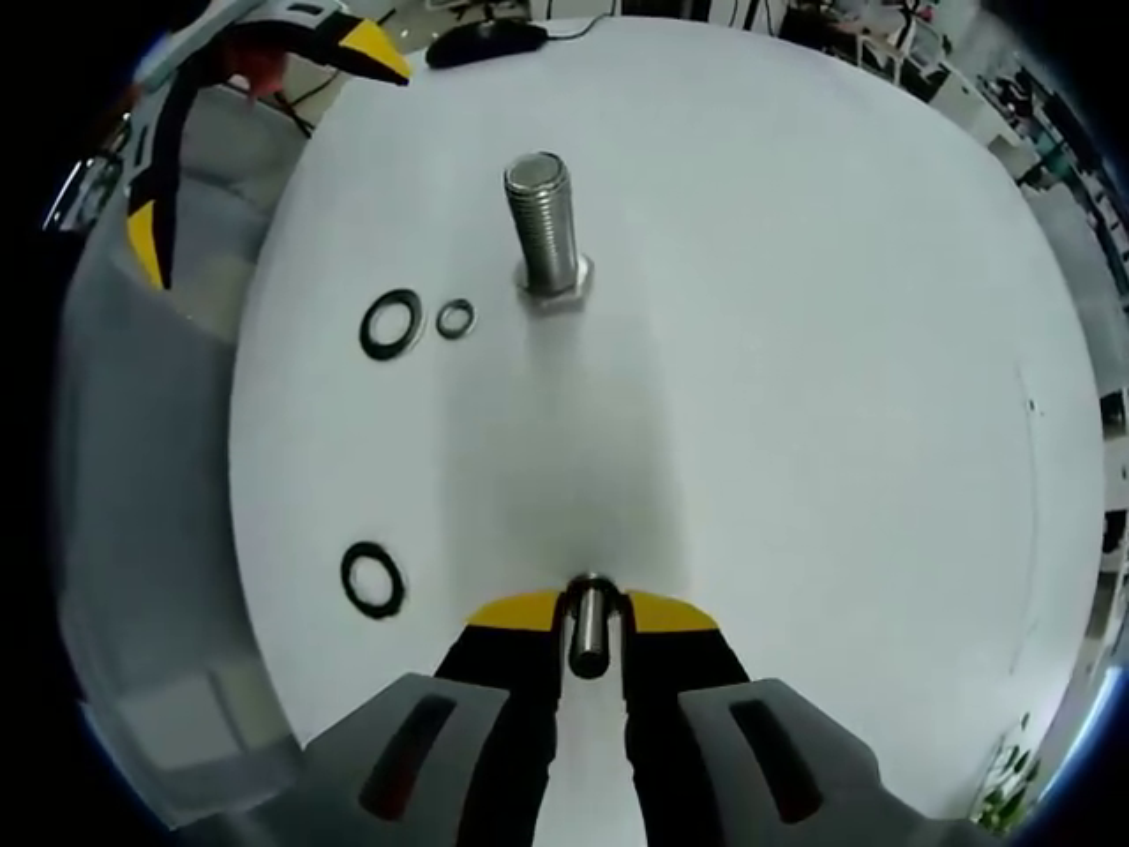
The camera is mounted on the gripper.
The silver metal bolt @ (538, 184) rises 6.7 cm from the table.
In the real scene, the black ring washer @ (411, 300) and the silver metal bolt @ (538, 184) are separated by 9.6 cm, point to point.
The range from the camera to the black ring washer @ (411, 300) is 15.5 cm.
